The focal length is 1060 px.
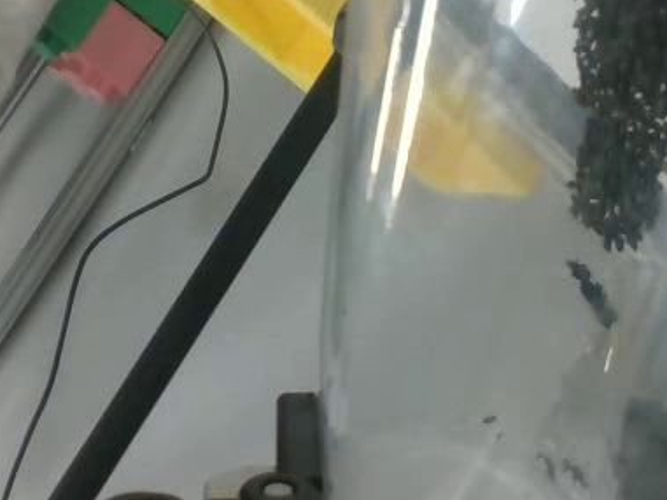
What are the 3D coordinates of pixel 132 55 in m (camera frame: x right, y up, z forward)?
(-0.469, 0.455, 2.452)

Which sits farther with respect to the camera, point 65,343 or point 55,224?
point 55,224

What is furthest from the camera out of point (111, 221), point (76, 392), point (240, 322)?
point (111, 221)

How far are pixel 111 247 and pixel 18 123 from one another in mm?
1234

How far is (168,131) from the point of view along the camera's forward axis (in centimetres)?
238.5

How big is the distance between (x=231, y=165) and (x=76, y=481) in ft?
4.93

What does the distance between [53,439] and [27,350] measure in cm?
34.1

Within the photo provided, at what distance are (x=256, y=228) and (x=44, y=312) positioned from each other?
5.857 feet

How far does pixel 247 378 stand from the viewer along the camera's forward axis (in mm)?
1510

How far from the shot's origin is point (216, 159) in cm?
210.0

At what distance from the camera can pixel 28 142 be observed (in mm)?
3107

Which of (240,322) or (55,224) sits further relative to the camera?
(55,224)

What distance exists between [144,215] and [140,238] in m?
0.06

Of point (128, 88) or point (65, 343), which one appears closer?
point (65, 343)

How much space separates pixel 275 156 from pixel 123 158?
6.295 ft

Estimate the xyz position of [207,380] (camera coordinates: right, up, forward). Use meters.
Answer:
(-0.190, -0.197, 1.588)

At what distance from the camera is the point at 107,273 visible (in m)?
2.20

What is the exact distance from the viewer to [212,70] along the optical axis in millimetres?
2385

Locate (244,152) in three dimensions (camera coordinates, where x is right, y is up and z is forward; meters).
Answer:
(-0.172, 0.187, 2.027)

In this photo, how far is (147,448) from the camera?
1607 millimetres

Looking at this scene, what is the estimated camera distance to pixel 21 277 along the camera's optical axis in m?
2.35

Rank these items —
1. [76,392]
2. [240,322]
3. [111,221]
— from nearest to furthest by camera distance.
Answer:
[240,322] → [76,392] → [111,221]

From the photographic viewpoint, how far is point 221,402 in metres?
1.52
